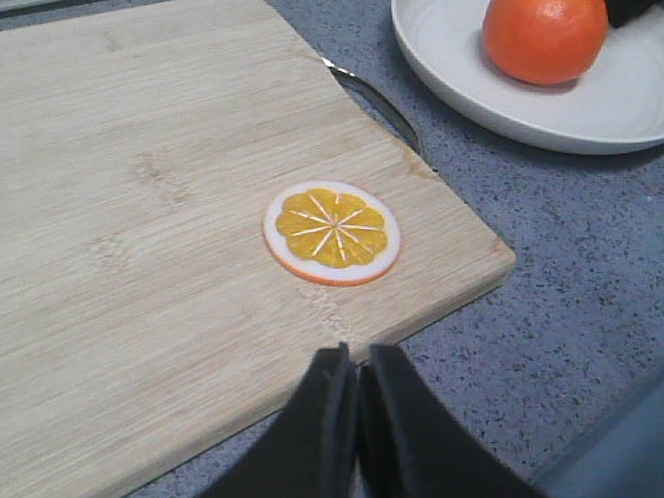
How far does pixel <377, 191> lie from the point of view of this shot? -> Somewhere near 30.0 centimetres.
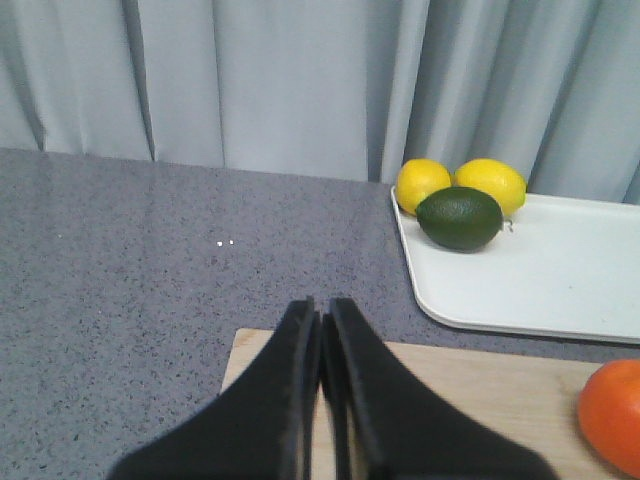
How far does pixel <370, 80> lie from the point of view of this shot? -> Somewhere near 59.4 centimetres.
